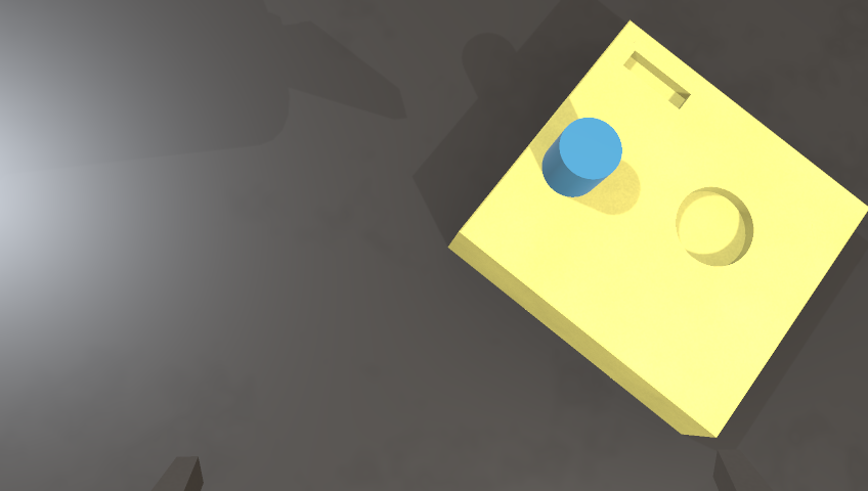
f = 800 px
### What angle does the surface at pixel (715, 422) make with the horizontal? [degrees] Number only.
0

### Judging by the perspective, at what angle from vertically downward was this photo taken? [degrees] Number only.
13

